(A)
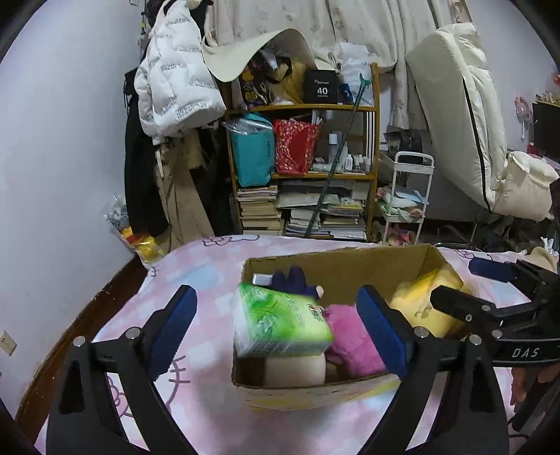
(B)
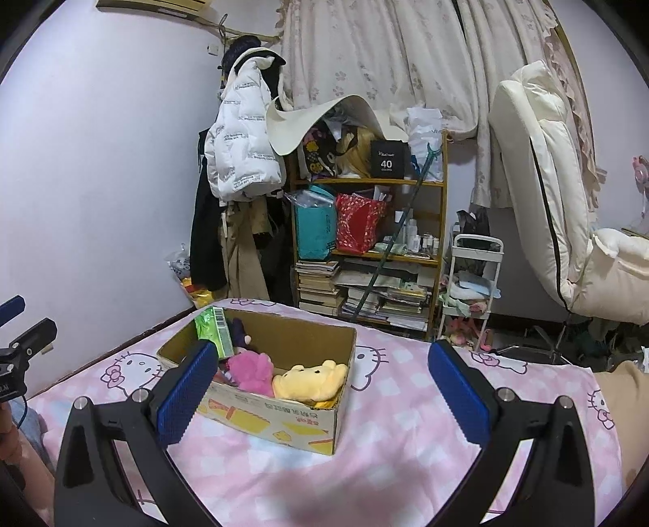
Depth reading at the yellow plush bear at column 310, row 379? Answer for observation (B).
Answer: 27.8 cm
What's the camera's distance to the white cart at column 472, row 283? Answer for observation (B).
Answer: 87.6 cm
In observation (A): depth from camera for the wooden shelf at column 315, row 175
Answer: 95.9 cm
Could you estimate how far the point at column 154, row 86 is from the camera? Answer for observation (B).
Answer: 82.1 cm
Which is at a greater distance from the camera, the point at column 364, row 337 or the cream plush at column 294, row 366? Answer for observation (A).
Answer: the point at column 364, row 337
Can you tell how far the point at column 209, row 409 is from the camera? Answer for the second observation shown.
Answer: 27.6 cm
